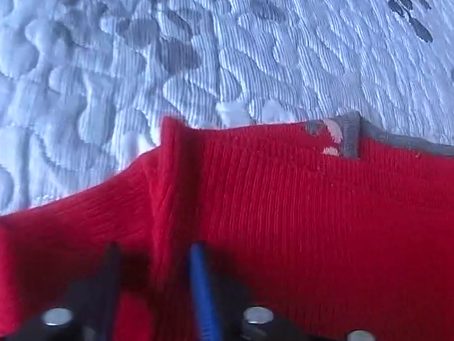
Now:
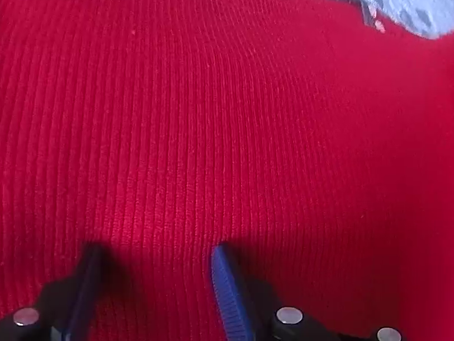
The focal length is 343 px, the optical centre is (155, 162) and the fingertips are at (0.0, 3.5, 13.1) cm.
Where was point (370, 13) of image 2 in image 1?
out of view
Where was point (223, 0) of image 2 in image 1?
[391, 190]
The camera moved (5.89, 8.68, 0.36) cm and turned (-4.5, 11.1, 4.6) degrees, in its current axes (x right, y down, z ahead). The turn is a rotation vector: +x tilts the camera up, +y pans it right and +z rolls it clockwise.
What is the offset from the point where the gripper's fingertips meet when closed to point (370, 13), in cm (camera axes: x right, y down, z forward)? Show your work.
Match in image 1: out of view, so can't triangulate
Depth ≈ 21.7 cm
Right of the camera ≈ 17.4 cm
Down from the camera ≈ -12.0 cm
Offset = (right, down, depth) − fingertips = (17.4, -12.0, 21.7) − (0.0, 3.5, 13.1) = (17.4, -15.5, 8.6) cm
Is that point where the fingertips would close? no
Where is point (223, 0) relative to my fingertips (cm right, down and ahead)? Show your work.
Match in image 1: (391, 190)
Lens distortion: too large to triangulate
Depth ≈ 17.2 cm
Right of the camera ≈ 3.8 cm
Down from the camera ≈ -9.0 cm
Offset = (right, down, depth) − fingertips = (3.8, -9.0, 17.2) − (0.0, 3.5, 13.1) = (3.8, -12.5, 4.1) cm
Is that point where the fingertips would close? no
